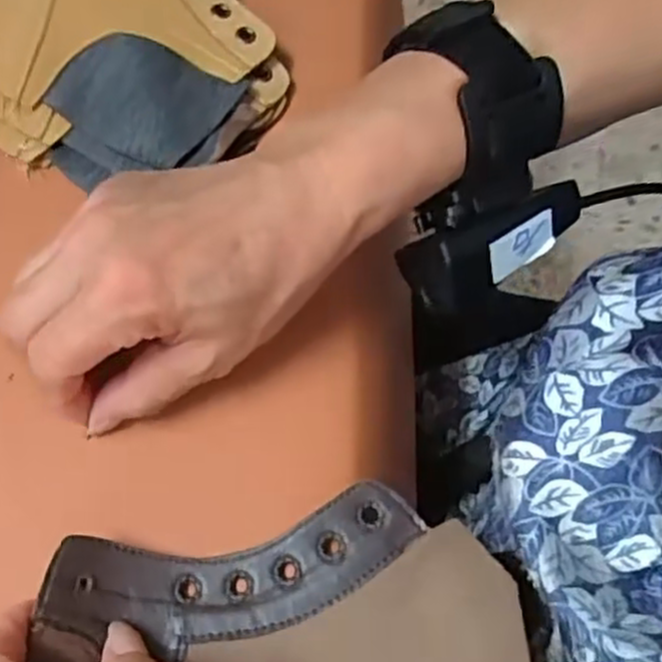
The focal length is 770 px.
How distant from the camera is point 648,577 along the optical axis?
21.2 centimetres

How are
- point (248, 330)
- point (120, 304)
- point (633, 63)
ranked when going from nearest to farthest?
point (120, 304)
point (248, 330)
point (633, 63)

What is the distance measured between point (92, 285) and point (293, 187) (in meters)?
0.07

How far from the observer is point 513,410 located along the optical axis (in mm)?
226

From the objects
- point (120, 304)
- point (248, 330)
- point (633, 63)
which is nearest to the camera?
point (120, 304)

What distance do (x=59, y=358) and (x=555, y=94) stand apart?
0.19m

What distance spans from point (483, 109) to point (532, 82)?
0.059ft

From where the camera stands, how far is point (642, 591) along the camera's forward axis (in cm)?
21.0

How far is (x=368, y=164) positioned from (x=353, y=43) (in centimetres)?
32.3

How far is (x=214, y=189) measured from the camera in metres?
0.25

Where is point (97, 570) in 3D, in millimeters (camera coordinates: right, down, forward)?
(-76, 78, 238)

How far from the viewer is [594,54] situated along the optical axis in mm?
281

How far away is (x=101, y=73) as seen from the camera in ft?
1.12

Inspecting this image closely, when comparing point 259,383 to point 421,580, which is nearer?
point 421,580

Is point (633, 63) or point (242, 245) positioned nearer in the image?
point (242, 245)

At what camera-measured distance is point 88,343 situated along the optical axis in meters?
0.24

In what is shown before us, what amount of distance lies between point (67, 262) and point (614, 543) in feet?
0.60

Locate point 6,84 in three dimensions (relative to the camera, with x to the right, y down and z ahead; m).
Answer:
(-0.141, -0.105, 0.336)

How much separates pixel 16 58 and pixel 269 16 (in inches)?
8.95

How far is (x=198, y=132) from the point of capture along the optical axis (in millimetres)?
337

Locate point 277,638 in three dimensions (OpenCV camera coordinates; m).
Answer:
(-0.018, 0.099, 0.239)

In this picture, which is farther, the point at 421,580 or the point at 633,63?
the point at 633,63

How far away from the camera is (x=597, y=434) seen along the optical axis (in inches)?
8.33
